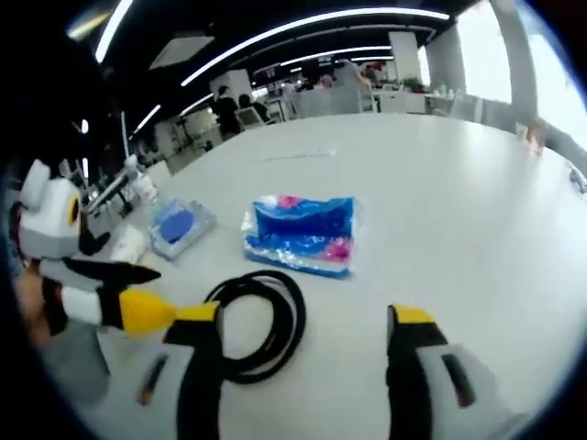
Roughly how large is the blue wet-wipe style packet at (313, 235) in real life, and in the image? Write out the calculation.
Physical size ≈ 12.6 cm
Endpoints: (244, 234), (353, 237)
Size in pixels = √((353 − 244)² + (237 − 234)²) = 109 px
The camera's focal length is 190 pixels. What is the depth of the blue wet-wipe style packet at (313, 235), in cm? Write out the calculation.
Distance from the camera = focal length × physical size ÷ size in pixels = 190 × 12.6 ÷ 109 = 22.0 cm
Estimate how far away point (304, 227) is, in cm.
21.2
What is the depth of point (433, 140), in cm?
39.5
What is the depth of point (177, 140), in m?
4.405
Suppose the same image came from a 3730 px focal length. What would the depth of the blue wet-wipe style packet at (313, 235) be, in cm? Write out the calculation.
Distance from the camera = focal length × physical size ÷ size in pixels = 3730 × 12.6 ÷ 109 = 431.2 cm
